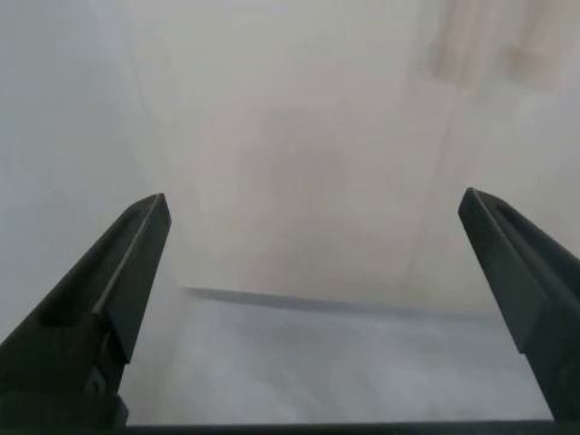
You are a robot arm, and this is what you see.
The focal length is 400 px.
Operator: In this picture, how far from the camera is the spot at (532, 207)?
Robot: Its depth is about 547 millimetres.
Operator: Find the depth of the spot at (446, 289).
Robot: The spot at (446, 289) sits about 665 millimetres away.
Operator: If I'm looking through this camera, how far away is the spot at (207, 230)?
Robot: The depth is 592 millimetres.
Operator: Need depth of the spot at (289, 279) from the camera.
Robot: The camera is 655 millimetres from the spot at (289, 279).
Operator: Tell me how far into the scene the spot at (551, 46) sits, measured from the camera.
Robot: 406 millimetres, roughly.
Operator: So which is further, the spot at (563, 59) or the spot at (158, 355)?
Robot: The spot at (158, 355) lies farther out.
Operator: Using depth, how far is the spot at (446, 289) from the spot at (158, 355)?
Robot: Estimated: 473 millimetres.
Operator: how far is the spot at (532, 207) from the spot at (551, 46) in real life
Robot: Estimated: 224 millimetres.
